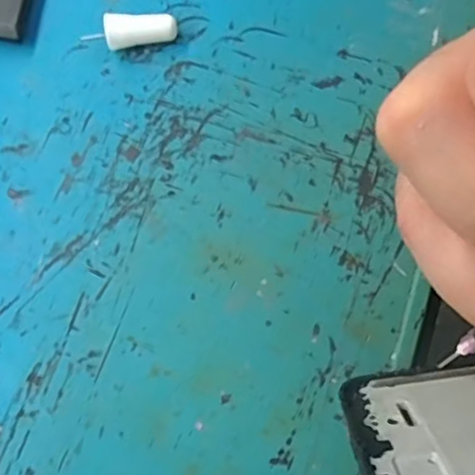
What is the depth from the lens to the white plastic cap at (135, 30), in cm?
19.6
